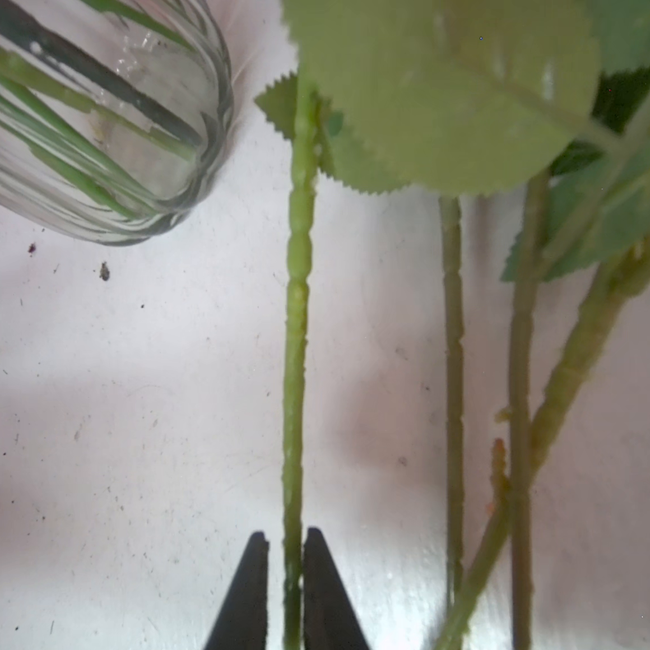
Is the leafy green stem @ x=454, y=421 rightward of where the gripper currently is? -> Yes.
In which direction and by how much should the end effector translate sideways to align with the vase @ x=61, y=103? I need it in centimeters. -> left 6.7
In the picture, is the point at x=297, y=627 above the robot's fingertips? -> No.
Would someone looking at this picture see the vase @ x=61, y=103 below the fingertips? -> No.
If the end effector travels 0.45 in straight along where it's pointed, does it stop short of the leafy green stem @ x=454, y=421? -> Yes.
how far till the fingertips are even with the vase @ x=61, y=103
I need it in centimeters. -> 6.3
